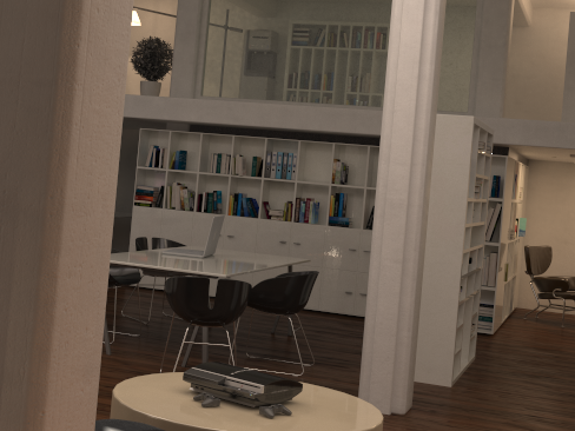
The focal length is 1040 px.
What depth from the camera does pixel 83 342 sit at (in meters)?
3.17

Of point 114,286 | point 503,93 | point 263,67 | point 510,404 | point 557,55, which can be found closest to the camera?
point 510,404

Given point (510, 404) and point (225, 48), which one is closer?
point (510, 404)

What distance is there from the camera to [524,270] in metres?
17.2

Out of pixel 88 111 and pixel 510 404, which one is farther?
pixel 510 404

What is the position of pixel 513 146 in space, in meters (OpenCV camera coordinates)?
(3.09, -0.96, 14.61)

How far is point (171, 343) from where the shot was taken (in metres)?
11.5

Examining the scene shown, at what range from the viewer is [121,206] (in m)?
21.1

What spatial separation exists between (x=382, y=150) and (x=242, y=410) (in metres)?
3.65

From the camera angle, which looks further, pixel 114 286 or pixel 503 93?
pixel 503 93

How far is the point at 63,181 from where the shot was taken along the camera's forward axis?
296 centimetres

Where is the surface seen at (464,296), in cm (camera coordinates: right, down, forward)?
(185, 84, 1121)

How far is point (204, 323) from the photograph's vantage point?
30.3ft

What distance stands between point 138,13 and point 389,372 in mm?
13658

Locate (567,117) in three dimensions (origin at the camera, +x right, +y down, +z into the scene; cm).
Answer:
(403, -143, 1538)

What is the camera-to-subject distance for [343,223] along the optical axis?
1528 centimetres

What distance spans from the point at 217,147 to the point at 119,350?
5959mm

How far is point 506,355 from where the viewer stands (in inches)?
518

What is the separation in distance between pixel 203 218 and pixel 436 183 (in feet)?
19.4

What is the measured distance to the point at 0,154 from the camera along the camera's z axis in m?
2.98

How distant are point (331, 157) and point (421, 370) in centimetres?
555

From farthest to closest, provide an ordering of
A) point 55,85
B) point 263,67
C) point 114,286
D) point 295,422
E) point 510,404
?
point 263,67
point 114,286
point 510,404
point 295,422
point 55,85

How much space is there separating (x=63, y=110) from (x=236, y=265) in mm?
8263
